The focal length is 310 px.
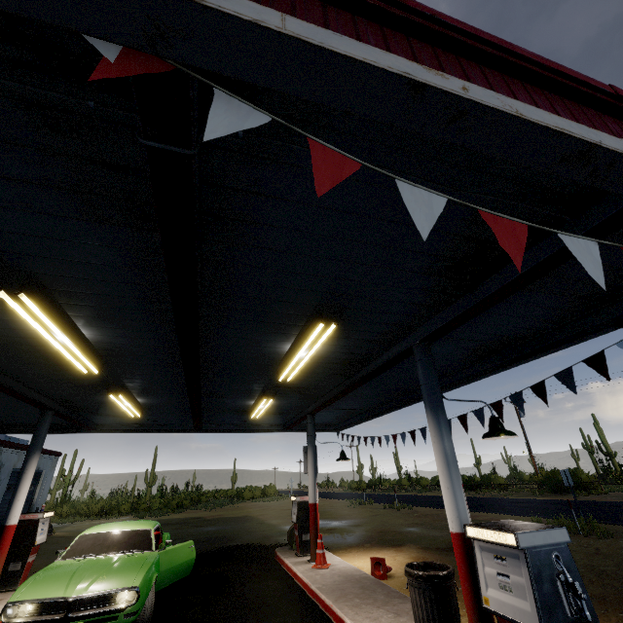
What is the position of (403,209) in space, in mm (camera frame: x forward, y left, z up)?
(2738, -809, 894)

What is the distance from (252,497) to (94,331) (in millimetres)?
48535

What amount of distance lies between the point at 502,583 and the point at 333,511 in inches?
908

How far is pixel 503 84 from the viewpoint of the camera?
1993mm

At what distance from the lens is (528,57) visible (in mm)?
2066

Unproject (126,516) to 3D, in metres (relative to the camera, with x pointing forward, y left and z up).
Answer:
(35.47, 21.11, -23.33)

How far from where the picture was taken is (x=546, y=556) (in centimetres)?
284

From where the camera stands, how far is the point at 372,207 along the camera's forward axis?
2705 mm

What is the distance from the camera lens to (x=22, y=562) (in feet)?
24.4

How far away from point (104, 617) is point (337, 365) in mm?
5458

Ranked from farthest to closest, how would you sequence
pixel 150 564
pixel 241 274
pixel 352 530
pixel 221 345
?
pixel 352 530 → pixel 150 564 → pixel 221 345 → pixel 241 274

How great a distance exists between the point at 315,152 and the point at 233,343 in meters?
4.18

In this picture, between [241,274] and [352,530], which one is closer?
[241,274]

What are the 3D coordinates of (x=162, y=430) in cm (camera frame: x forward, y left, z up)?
(1202, 577, -460)

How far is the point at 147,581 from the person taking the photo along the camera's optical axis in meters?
5.37

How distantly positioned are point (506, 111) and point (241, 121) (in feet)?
4.77

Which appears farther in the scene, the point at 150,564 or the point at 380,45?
the point at 150,564

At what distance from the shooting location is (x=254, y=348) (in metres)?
5.48

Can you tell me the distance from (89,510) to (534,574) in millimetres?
44076

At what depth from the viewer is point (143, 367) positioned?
616 centimetres

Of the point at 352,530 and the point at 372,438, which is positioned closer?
the point at 372,438

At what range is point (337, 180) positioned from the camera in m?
1.47

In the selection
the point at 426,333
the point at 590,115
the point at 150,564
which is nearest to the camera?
the point at 590,115
